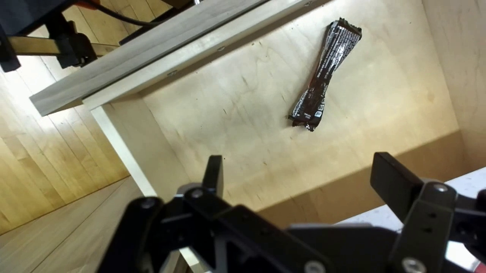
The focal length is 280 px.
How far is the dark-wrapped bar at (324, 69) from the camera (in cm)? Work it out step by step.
Actual span ≈ 12.5 cm
Opposite edges: (297, 126), (348, 23)
Span in pixels = √((348 - 297)² + (126 - 23)²) = 115 px
Depth = focal length × actual span / span in pixels = 280 × 12.5 / 115 = 30.4 cm
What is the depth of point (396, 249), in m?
0.073
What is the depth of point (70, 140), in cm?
113.5
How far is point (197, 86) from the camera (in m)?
0.344
